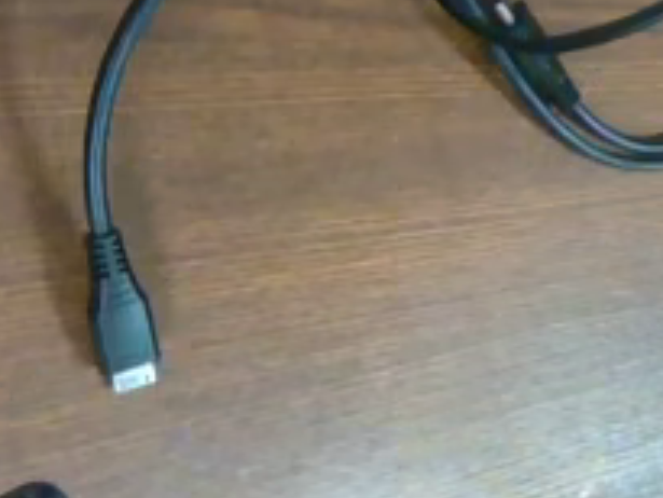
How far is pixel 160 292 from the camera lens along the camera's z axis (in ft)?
1.054

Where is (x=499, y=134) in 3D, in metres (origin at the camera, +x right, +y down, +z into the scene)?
(0.061, -0.041, 0.377)

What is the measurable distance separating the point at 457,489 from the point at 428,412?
29 mm

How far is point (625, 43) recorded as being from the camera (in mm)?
406

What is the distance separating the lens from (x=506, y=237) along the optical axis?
1.236ft

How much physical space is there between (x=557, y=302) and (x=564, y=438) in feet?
0.165

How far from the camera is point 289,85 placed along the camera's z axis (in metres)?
0.341

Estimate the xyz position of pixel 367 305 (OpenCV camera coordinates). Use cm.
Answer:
(1.3, 1.8, 35.0)

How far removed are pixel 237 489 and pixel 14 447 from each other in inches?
2.45

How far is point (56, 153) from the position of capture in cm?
31.0

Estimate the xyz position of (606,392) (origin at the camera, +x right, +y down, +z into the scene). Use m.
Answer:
(0.105, 0.056, 0.395)

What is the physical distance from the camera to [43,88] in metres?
0.308

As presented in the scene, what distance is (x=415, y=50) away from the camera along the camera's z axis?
361 mm

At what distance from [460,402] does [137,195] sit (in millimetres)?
127

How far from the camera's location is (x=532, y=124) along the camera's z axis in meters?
0.383

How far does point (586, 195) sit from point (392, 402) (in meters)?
0.111

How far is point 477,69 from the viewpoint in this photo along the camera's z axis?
1.224ft
